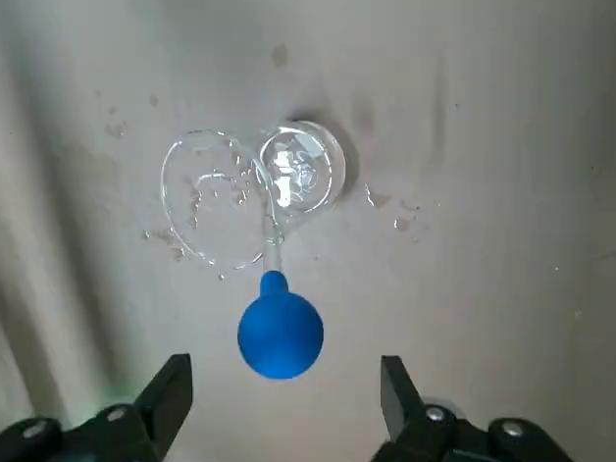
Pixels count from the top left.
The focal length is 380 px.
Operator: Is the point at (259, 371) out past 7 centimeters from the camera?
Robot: Yes.
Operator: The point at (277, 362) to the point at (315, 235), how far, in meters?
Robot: Close to 0.222 meters.
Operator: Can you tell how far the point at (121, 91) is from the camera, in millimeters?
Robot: The point at (121, 91) sits about 412 millimeters away.
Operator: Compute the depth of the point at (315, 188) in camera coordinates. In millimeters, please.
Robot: I'd say 339 millimeters.
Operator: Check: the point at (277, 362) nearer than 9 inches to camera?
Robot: Yes.
